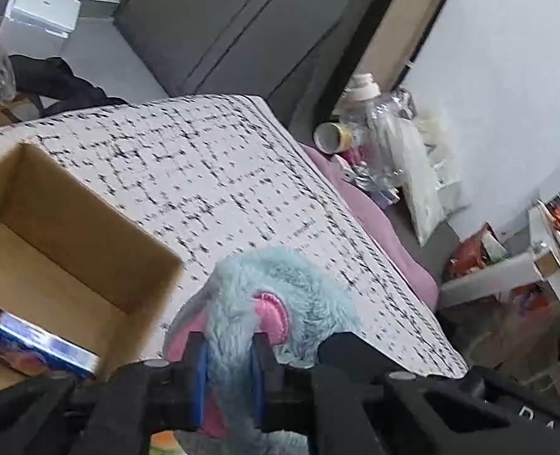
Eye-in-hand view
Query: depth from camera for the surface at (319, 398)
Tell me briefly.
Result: It's about 3.4 in away.
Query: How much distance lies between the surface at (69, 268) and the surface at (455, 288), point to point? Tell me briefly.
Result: Just about 29.0 in.
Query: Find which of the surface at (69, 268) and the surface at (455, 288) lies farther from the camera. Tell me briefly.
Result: The surface at (455, 288) is more distant.
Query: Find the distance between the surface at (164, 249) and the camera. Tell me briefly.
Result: Looks like 12.5 in.
